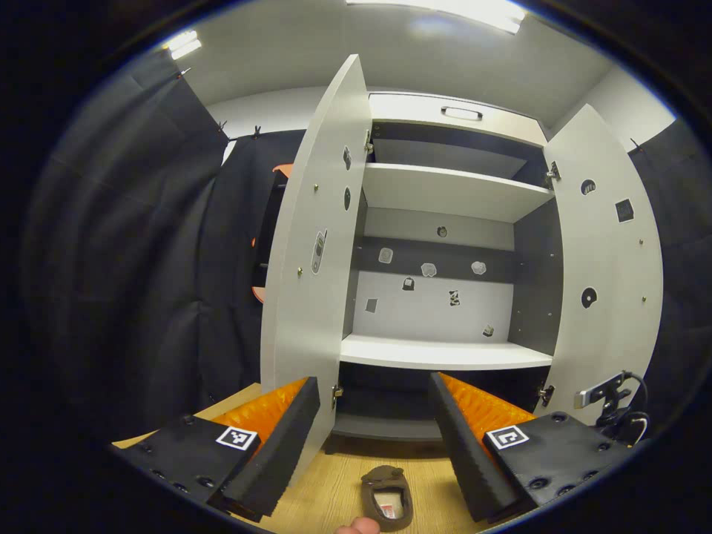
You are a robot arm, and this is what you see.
<question>farther from camera: the spot at [264, 164] or the open cabinet seen at [441, 352]?</question>
<answer>the spot at [264, 164]</answer>
<question>what is distance of the spot at [328, 179] to the camera
Answer in centimeters.</question>
<answer>about 27.6 cm</answer>
<question>what is distance of the spot at [461, 147] to the camera
Answer in centimeters.</question>
<answer>about 59.6 cm</answer>
<question>Is the spot at [252, 307] set back farther from the camera than the spot at [497, 219]? Answer yes or no.</question>
<answer>yes</answer>
